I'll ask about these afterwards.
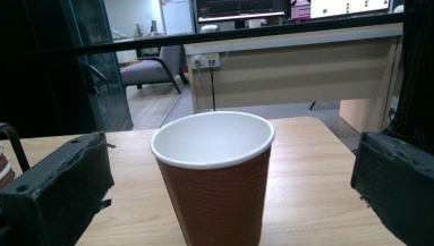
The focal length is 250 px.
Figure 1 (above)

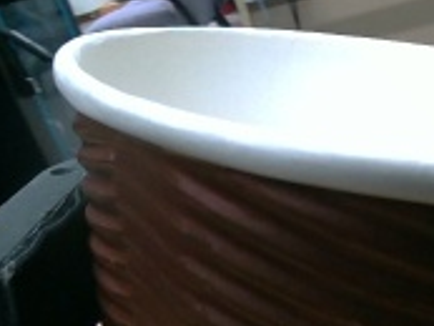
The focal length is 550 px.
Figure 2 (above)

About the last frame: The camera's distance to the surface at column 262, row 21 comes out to 1.43 m.
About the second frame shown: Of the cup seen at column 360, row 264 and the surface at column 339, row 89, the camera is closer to the cup seen at column 360, row 264.
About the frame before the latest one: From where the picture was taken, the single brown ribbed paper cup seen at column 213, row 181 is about 0.15 m away.
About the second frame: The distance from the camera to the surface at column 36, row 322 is 0.07 m.
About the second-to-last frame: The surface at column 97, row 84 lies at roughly 1.64 m from the camera.
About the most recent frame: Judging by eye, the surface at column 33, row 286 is 0.07 m from the camera.
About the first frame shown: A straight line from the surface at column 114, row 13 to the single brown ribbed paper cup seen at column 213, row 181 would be 4.82 m long.
